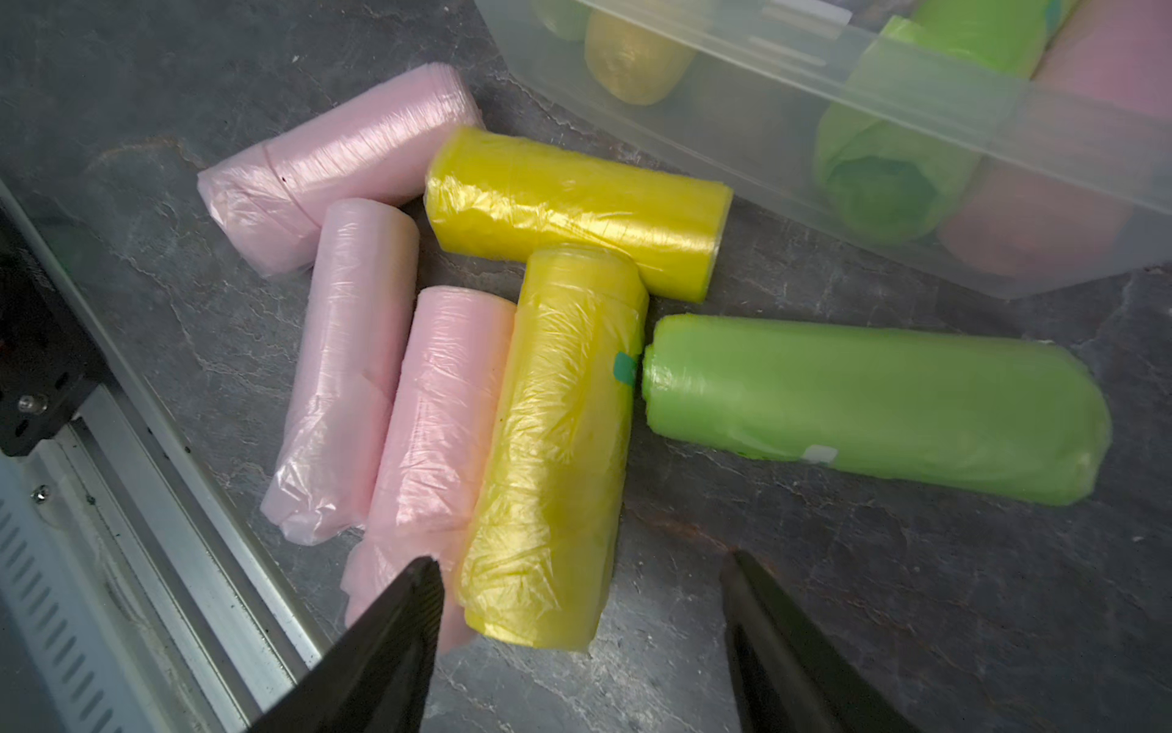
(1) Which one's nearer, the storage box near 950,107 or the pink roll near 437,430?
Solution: storage box
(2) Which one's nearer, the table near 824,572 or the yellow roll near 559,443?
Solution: yellow roll
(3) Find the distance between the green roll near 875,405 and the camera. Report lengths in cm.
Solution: 14.1
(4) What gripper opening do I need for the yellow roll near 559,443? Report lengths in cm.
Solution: 5.2
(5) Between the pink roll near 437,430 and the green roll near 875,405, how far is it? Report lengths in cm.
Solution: 16.1
